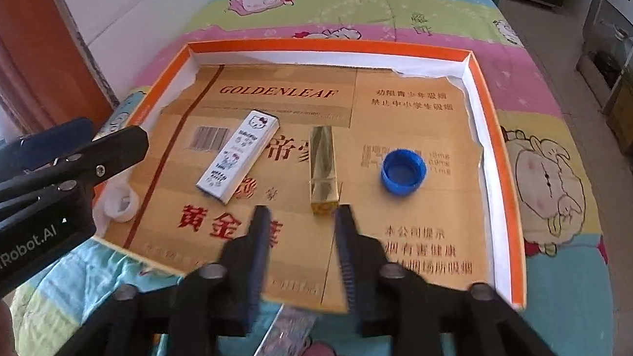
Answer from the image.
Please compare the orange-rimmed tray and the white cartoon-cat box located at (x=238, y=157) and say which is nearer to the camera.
the white cartoon-cat box
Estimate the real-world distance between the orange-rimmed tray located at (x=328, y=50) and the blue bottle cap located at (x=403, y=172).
144mm
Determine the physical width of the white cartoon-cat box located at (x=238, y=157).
27mm
